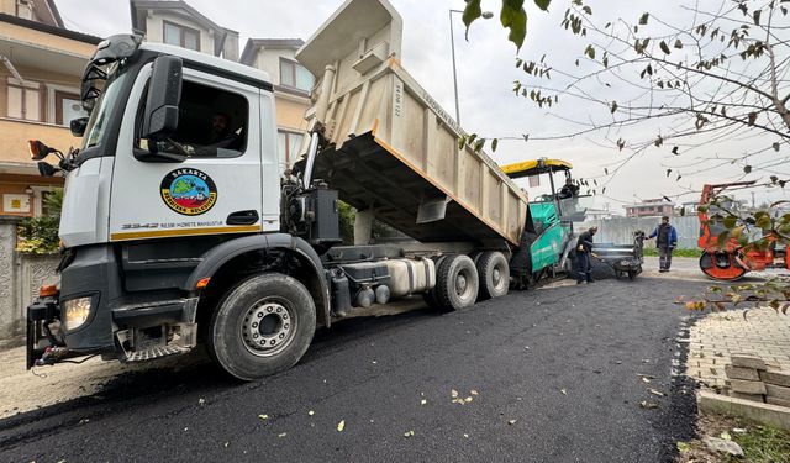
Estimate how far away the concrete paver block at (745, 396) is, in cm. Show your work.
Edges: (729, 393), (766, 396)
Actual size ≈ 24.6 cm
Size in pixels = √((766 − 729)² + (396 − 393)²) = 37 px
Focal length ≈ 360 px
Distance from the camera = focal length × actual size / size in pixels = 360 × 24.6 / 37 = 239.4 cm
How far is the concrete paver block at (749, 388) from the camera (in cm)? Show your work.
Edges: (729, 385), (766, 389)
Actual size ≈ 24.9 cm
Size in pixels = √((766 − 729)² + (389 − 385)²) = 37 px
Distance from the camera = focal length × actual size / size in pixels = 360 × 24.9 / 37 = 242.3 cm
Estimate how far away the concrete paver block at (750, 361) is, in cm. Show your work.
Edges: (730, 359), (766, 364)
Actual size ≈ 24.1 cm
Size in pixels = √((766 − 730)² + (364 − 359)²) = 36 px
Distance from the camera = focal length × actual size / size in pixels = 360 × 24.1 / 36 = 241.0 cm
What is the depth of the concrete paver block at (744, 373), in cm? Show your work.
Edges: (725, 371), (759, 374)
Actual size ≈ 22.9 cm
Size in pixels = √((759 − 725)² + (374 − 371)²) = 34 px
Distance from the camera = focal length × actual size / size in pixels = 360 × 22.9 / 34 = 242.5 cm
